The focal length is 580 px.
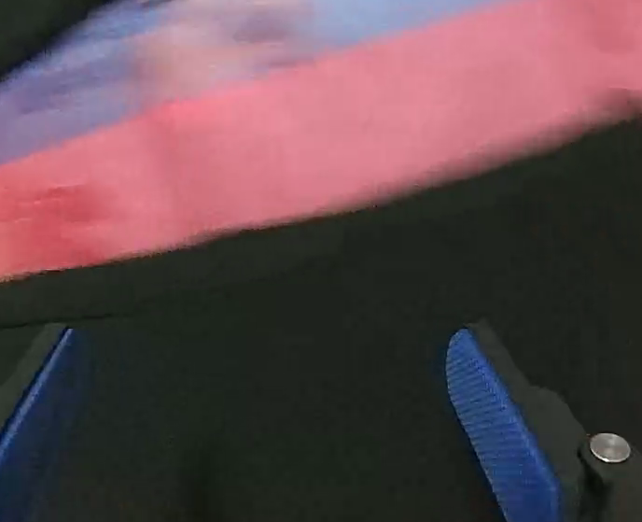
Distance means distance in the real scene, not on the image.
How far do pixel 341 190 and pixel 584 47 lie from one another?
116 mm

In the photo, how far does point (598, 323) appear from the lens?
0.548ft

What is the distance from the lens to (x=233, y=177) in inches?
9.09

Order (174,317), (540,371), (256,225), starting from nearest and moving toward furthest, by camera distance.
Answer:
(540,371) < (174,317) < (256,225)

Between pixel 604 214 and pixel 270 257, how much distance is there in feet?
0.382

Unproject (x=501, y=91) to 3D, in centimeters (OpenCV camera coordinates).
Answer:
(7.2, -6.4, 21.1)

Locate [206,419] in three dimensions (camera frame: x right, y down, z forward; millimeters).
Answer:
(-35, 51, 177)

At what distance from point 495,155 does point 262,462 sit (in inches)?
5.26

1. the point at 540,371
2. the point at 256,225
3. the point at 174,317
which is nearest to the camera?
the point at 540,371

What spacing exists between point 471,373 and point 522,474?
0.029 meters

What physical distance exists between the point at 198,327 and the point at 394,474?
81 mm

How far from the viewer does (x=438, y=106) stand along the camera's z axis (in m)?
0.217

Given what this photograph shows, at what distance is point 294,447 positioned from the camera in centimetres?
16.9

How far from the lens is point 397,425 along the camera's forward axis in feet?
0.547

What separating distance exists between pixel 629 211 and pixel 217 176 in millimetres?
161

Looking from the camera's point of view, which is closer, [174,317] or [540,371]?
[540,371]

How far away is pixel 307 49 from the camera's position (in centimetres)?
24.0

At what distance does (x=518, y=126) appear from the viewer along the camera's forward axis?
0.205 metres

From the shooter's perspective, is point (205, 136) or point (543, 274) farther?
point (205, 136)

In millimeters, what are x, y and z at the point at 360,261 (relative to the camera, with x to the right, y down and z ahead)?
(13, 0, 191)

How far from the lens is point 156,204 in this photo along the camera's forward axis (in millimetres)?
237

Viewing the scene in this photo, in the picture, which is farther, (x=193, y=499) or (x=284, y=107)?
(x=284, y=107)

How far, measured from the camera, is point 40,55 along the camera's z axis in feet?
0.930
